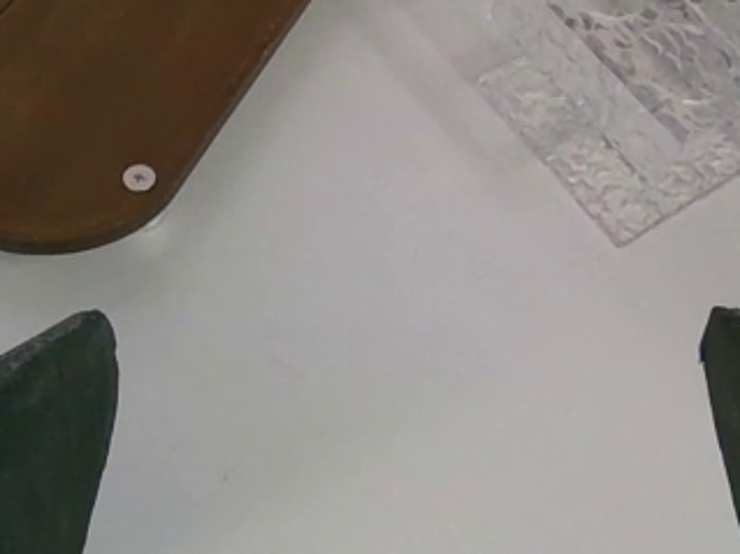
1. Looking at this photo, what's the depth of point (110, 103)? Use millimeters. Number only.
372
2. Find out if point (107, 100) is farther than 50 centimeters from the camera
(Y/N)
N
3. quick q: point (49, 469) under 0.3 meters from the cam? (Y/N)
Y
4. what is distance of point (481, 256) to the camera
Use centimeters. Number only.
39.2
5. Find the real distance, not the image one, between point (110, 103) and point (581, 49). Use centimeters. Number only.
17.5
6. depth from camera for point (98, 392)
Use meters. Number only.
0.143
